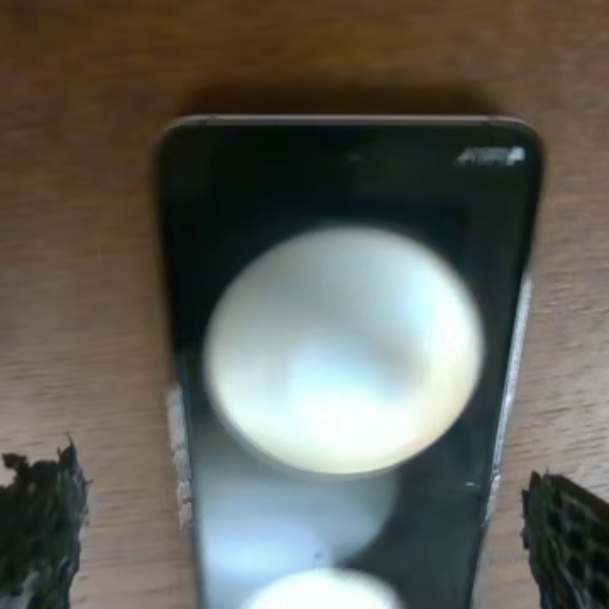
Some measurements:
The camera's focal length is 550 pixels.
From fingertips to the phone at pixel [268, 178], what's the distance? Roughly 2.3 in.
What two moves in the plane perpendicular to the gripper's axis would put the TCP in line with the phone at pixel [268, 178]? Left: 0.3 in, then up: 1.9 in.
